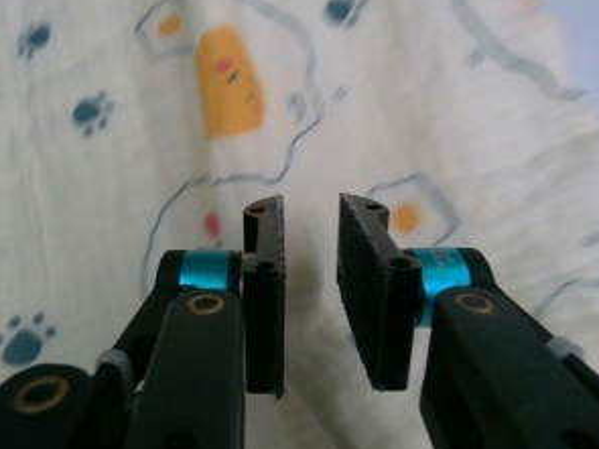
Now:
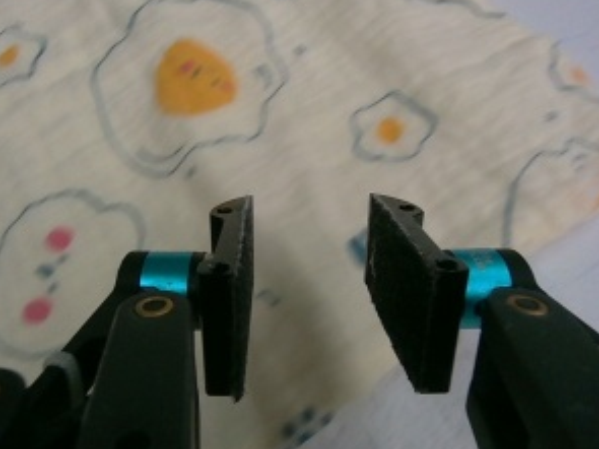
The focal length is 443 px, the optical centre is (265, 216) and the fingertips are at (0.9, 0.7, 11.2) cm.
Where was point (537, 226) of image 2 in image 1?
out of view
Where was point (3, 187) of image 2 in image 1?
[162, 160]
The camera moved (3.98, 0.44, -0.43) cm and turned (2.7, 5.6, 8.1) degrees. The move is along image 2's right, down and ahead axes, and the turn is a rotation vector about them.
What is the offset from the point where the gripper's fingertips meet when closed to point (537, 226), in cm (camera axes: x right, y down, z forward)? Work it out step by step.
In image 1: out of view, so can't triangulate
Estimated depth ≈ 14.7 cm
Right of the camera = (x − centre x) × depth ÷ focal length = (537 − 265) × 14.7 ÷ 443 = 9.0 cm
Down from the camera = (y − centre y) × depth ÷ focal length = (226 − 216) × 14.7 ÷ 443 = 0.3 cm
From the fingertips = (right, down, depth) − fingertips = (9.0, 0.3, 14.7) − (0.9, 0.7, 11.2) = (8.1, -0.4, 3.5) cm
Between the fingers? no
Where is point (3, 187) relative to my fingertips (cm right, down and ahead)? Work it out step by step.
In image 1: (162, 160)
Lens distortion: small
Corrected for the turn = (162, 160) rotated by (-2.7, -5.6, -8.1) degrees = (110, 198)
Disparity in x = 110 − 3 = 107 px
Pixels from centre = 110 − 265 = -155 px
Depth = (focal length × move right − pixels from centre × move ahead) ÷ disparity = (443 × 3.98 − (-155) × (-0.43)) ÷ 107 = (1763.14 − 66.65) ÷ 107 = 1696.49 ÷ 107 = 15.9 cm
Right of the camera = (x − centre x) × depth ÷ focal length = (3 − 265) × 15.9 ÷ 443 = -9.4 cm
Down from the camera = (y − centre y) × depth ÷ focal length = (187 − 216) × 15.9 ÷ 443 = -1.0 cm
From the fingertips = (right, down, depth) − fingertips = (-9.4, -1.0, 15.9) − (0.9, 0.7, 11.2) = (-10.3, -1.7, 4.7) cm
Between the fingers? no
